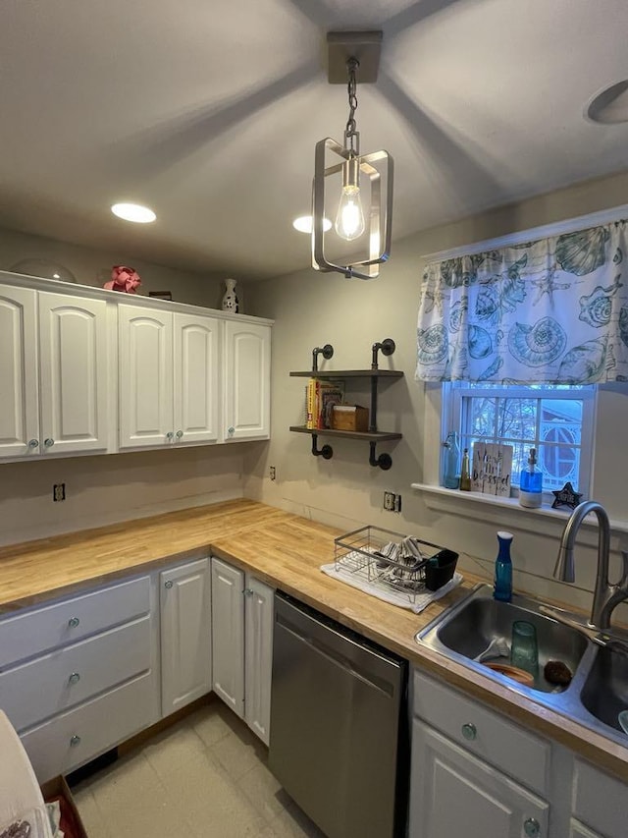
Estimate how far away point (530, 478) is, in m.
1.59
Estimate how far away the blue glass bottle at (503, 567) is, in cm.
151.0
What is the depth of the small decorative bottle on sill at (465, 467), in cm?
180.6
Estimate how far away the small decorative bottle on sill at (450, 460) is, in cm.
182.4
